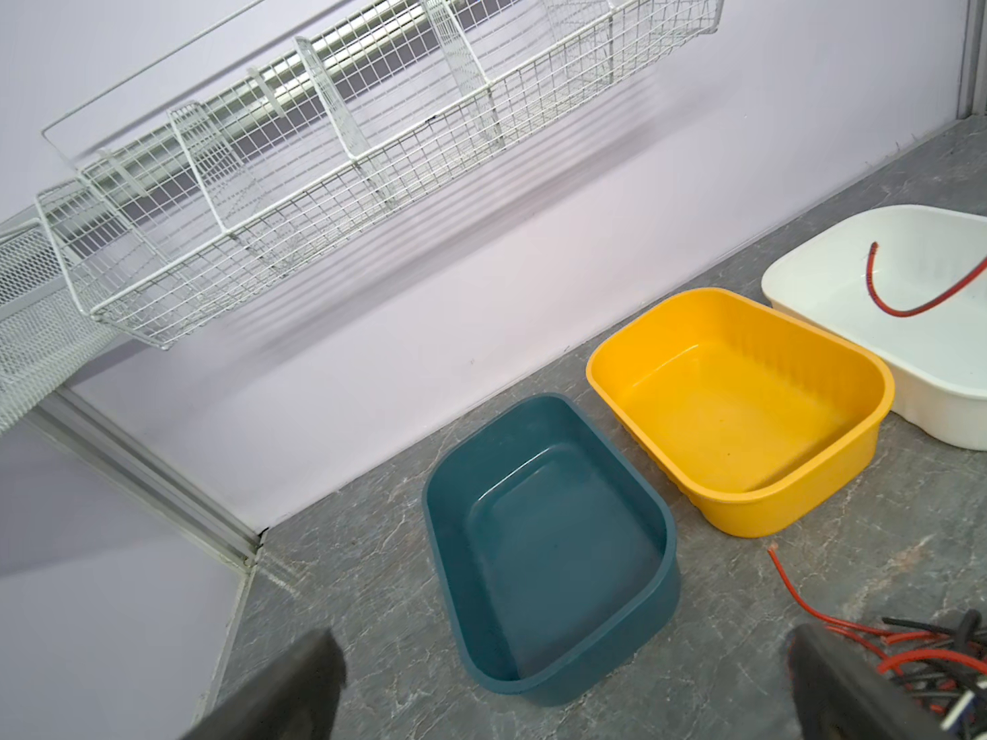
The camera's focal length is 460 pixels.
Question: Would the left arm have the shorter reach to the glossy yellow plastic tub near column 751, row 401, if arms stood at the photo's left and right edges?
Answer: No.

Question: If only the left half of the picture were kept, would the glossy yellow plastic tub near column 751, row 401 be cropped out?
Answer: Yes.

